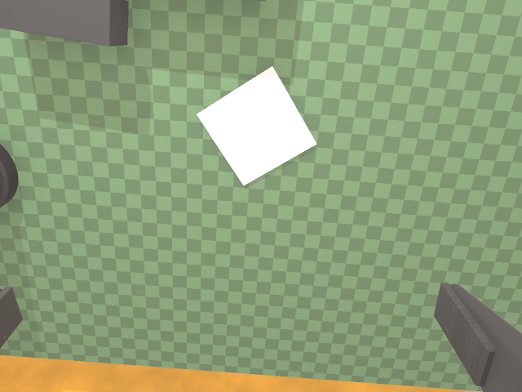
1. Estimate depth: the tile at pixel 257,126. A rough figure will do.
Around 39cm.
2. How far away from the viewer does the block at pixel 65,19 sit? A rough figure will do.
Around 32cm.
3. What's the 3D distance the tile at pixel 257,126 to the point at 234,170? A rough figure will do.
Around 5cm.
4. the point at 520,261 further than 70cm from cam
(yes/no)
No.
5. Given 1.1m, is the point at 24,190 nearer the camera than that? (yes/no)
Yes.
